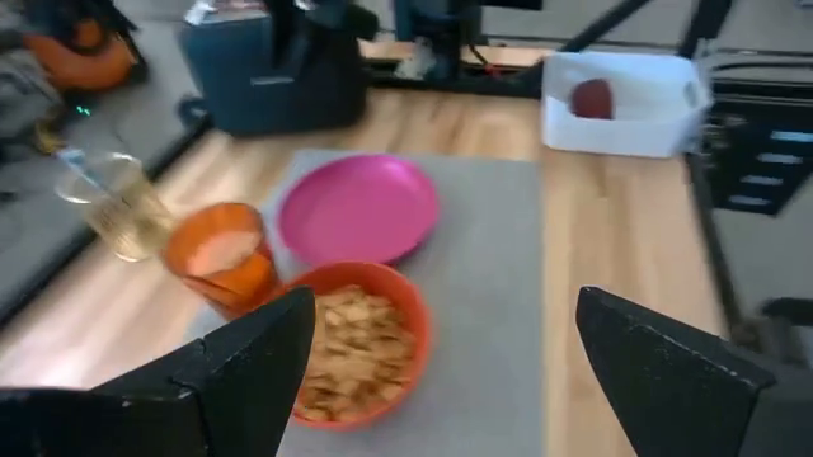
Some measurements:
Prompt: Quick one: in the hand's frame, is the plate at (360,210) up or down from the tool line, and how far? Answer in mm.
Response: down 97 mm

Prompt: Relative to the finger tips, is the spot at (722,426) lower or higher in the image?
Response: lower

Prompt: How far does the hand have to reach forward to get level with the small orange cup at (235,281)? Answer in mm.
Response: 219 mm

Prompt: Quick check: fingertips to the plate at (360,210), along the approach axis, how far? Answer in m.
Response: 0.408 m

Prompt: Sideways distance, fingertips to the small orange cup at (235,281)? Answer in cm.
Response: left 16.1 cm

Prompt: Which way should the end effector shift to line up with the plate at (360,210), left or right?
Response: left

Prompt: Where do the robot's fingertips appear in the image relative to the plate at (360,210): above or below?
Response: below

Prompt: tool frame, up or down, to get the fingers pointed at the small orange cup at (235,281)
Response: down

